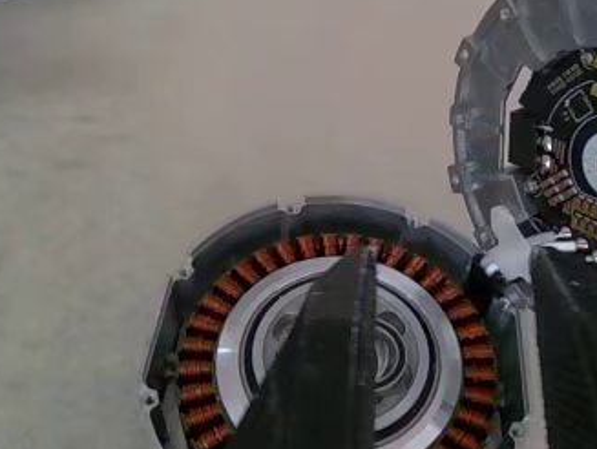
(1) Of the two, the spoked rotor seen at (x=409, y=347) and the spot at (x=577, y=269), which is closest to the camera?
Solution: the spot at (x=577, y=269)
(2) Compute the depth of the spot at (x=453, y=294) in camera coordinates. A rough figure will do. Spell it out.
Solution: one hundred sixty-eight millimetres
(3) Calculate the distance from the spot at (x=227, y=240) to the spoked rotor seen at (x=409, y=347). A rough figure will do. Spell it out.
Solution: fifty-one millimetres
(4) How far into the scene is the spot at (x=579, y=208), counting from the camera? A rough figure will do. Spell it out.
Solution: one hundred fifty-three millimetres
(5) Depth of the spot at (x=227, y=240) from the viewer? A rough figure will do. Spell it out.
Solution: one hundred seventy-nine millimetres
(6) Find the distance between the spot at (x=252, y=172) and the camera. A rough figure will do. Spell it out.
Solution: two hundred forty-two millimetres
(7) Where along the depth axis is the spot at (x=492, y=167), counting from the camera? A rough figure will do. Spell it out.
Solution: one hundred sixty-seven millimetres
